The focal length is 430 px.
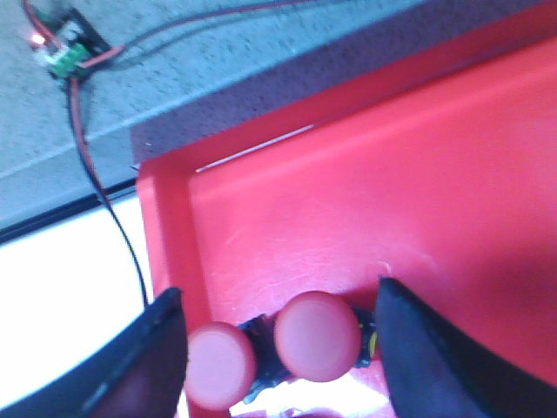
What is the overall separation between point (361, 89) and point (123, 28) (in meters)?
0.138

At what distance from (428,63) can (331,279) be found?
137 millimetres

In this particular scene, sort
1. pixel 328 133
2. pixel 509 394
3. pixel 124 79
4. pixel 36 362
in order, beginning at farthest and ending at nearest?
1. pixel 36 362
2. pixel 328 133
3. pixel 124 79
4. pixel 509 394

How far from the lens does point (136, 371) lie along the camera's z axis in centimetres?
7.9

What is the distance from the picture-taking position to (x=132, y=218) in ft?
1.057

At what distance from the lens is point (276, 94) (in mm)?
226

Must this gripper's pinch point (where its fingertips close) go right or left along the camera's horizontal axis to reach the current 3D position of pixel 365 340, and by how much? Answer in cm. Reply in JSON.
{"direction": "right", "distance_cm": 3.9}

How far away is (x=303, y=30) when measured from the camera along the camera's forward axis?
20.1 centimetres

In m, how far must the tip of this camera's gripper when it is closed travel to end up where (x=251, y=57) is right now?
0.135

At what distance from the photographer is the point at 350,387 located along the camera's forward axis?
0.797 ft

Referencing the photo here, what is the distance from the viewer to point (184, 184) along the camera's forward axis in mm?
306

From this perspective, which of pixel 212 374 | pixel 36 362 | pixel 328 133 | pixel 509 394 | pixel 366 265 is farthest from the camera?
pixel 36 362

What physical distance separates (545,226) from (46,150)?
0.272m

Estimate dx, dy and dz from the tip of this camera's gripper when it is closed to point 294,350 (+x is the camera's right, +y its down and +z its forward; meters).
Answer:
(0.005, 0.033, 0.067)

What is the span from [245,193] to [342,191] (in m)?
0.067

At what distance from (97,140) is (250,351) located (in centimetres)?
13.5

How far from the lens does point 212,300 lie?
0.283 metres

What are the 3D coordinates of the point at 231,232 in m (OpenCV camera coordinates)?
(-0.030, 0.023, 0.290)

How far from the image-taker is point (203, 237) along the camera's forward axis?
29.7cm

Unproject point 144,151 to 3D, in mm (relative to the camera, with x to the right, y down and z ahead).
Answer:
(-76, -27, 249)

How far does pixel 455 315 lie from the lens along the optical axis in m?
0.234

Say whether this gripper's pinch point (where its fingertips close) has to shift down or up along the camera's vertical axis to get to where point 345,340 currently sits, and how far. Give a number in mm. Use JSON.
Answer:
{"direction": "down", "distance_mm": 26}

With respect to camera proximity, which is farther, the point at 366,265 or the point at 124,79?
the point at 366,265

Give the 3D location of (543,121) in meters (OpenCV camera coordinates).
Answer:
(0.151, -0.044, 0.244)

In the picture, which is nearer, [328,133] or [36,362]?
[328,133]

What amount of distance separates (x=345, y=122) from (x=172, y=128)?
113 millimetres

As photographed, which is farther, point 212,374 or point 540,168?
point 540,168
